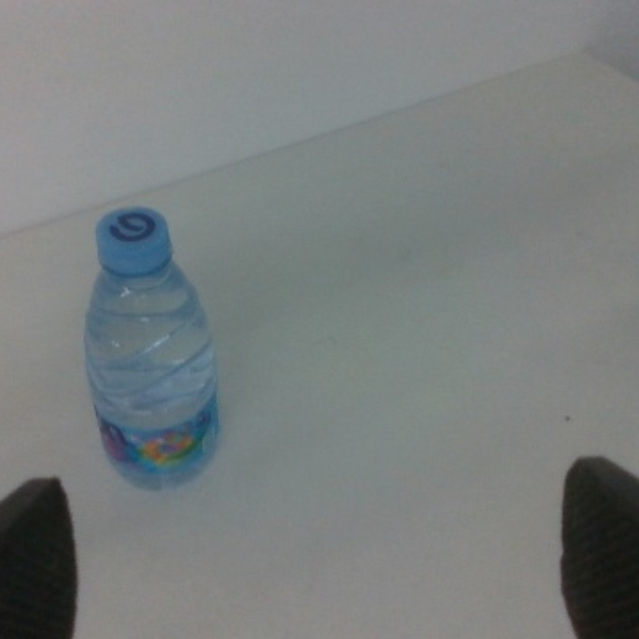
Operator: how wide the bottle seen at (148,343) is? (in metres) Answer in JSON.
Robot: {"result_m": 0.060}
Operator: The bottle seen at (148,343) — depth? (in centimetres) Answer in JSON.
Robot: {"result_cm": 37.3}
